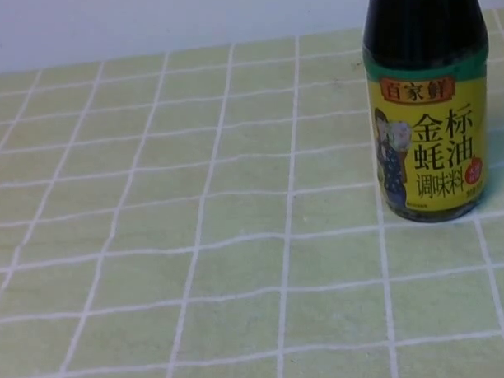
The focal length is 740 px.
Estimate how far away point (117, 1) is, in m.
0.528
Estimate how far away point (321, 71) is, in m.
0.505
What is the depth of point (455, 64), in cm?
31.6
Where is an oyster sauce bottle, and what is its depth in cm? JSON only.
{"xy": [430, 133], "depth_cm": 33.6}
